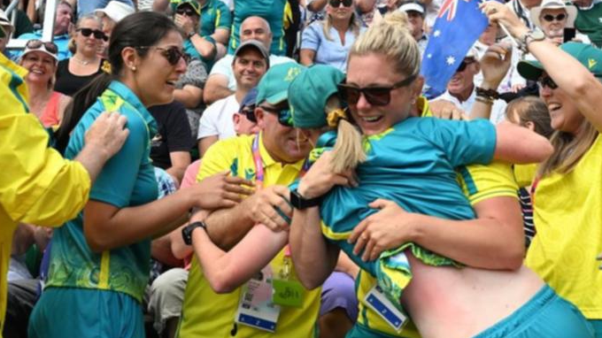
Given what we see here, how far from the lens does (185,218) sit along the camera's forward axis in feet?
13.5

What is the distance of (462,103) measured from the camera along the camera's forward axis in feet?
27.6

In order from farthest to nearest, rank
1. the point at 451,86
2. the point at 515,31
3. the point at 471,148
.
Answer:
the point at 451,86 → the point at 515,31 → the point at 471,148

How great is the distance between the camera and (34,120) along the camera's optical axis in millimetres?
3288

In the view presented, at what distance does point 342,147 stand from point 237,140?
56.1 inches

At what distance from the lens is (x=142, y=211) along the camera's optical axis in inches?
150

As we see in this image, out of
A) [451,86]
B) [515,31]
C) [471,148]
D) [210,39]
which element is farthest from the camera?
[210,39]

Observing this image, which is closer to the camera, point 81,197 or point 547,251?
point 81,197

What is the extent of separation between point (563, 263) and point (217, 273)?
1316 millimetres

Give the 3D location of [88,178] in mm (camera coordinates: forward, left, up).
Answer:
(3405, 696, -30)

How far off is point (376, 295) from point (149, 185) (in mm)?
1102

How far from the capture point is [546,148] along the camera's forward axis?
10.8 feet

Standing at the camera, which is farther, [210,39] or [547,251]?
[210,39]

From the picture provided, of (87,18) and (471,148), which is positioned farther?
(87,18)

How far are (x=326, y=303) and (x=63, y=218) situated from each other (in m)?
1.57

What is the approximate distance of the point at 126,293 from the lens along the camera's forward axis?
12.9ft

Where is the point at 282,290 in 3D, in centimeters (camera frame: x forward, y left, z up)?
(406, 7, -47)

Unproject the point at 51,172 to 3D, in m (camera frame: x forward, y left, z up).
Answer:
(3.25, 0.78, -0.01)

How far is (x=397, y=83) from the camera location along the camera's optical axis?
3.29 m

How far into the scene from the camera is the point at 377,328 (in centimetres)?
362

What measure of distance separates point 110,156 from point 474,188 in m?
1.27

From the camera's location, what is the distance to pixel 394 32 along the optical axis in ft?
10.9

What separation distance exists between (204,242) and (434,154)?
111 centimetres
